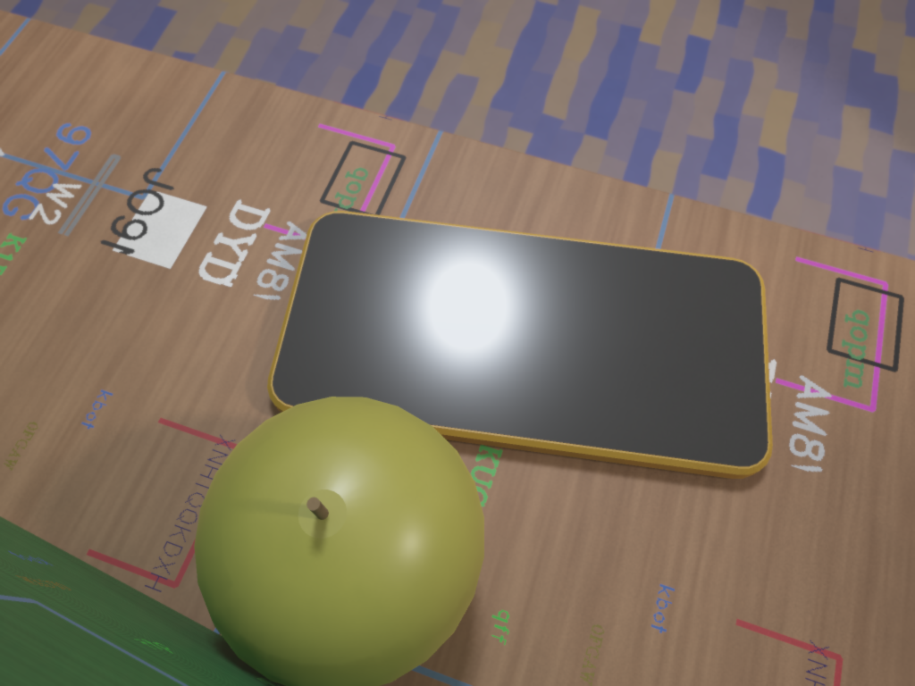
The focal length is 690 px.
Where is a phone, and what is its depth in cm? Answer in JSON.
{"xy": [534, 341], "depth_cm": 21.6}
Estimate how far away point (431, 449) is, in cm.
15.7
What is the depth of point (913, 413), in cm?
21.6
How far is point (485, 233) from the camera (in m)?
0.232
